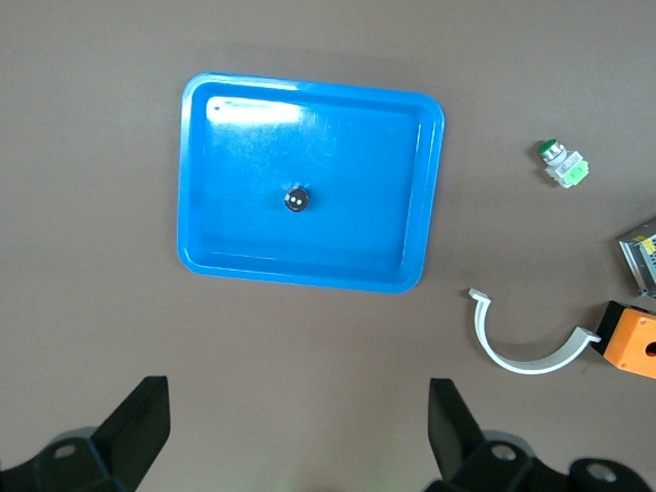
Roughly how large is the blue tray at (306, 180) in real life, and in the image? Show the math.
Physical span ~ 33.1 cm
Edges: (181, 171), (433, 196)
Apparent span = sqrt((433 - 181)**2 + (196 - 171)**2) = 253 px
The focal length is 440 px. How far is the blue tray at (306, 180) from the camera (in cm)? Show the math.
Depth = focal length * physical span / apparent span = 440 * 33.1 / 253 = 57.6 cm
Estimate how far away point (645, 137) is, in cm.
58.7
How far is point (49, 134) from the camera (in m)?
0.592
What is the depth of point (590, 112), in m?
0.581
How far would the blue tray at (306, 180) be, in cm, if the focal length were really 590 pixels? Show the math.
Depth = focal length * physical span / apparent span = 590 * 33.1 / 253 = 77.2 cm
